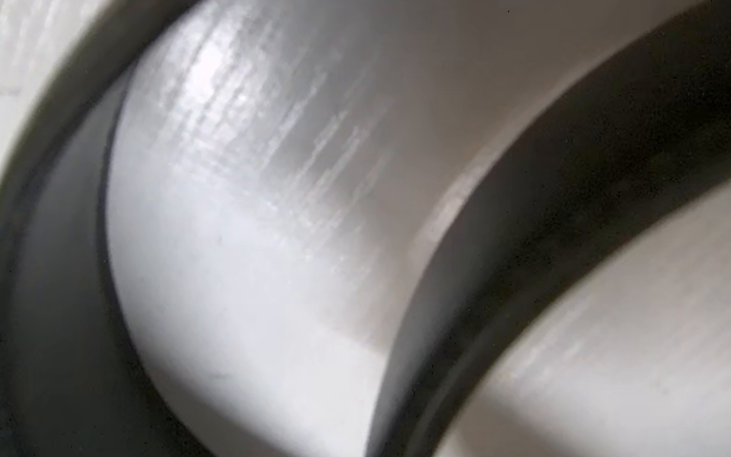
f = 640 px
Input: Please identify which of point (577, 377) and point (572, 28) is nearest the camera.
(A) point (577, 377)
(B) point (572, 28)
Output: (B) point (572, 28)
Input: Does the gap between the lens and point (331, 212) exceed 5.6 centimetres?
(A) Yes
(B) No
Output: (A) Yes
Input: Where along the depth axis is point (193, 106), counting from the camera?
(A) 8.5 centimetres
(B) 17.0 centimetres
(C) 4.3 centimetres
Output: (A) 8.5 centimetres
Input: Now find how far point (572, 28) is from point (582, 63).
Output: 0.5 centimetres
Input: Calculate the distance from point (577, 377) to point (331, 212).
(A) 5.5 centimetres
(B) 2.8 centimetres
Output: (A) 5.5 centimetres
Input: Assess if point (582, 63) is at a larger distance from the camera than point (536, 406).
(A) No
(B) Yes
Output: (A) No
Input: Give me the depth of point (258, 270).
(A) 28.5 centimetres
(B) 20.3 centimetres
(C) 14.5 centimetres
(D) 10.3 centimetres
Output: (D) 10.3 centimetres
